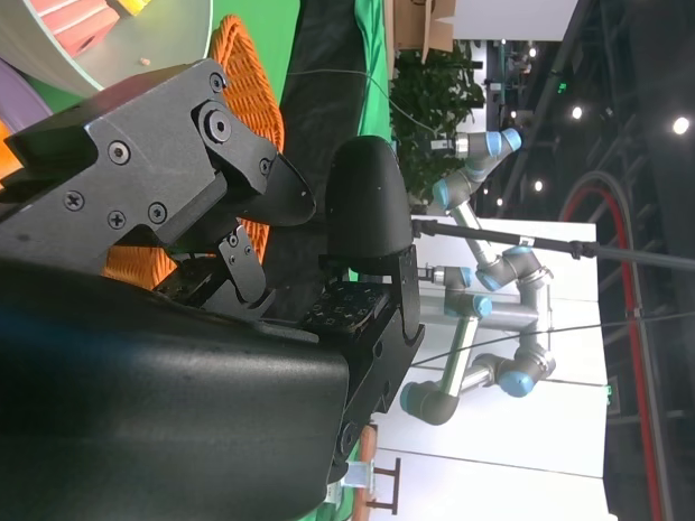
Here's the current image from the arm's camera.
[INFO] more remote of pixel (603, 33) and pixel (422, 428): Pixel (603, 33).
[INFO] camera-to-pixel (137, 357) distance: 0.2 feet.
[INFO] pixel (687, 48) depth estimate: 9.0 feet.
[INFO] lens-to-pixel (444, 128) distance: 12.4 feet.
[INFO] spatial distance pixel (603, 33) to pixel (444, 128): 5.6 feet.
